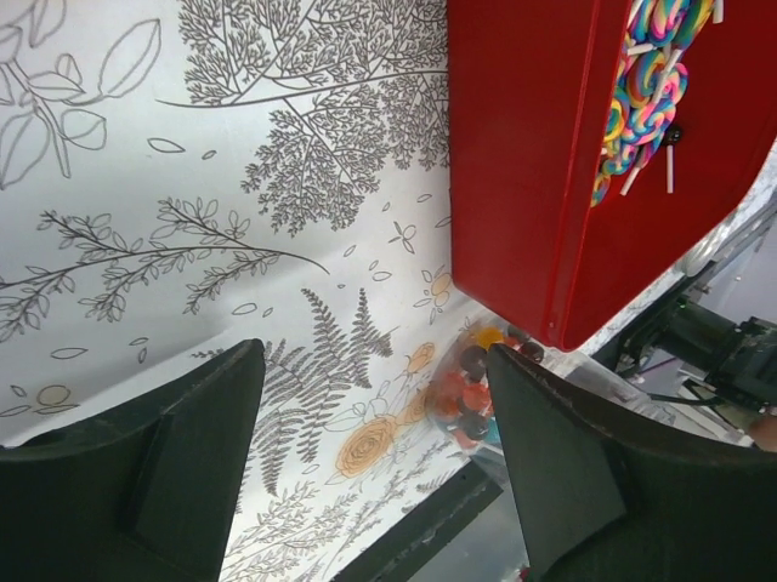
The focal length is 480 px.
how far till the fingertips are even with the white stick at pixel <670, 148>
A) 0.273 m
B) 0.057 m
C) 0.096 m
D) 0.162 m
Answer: D
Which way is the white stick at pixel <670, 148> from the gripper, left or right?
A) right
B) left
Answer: A
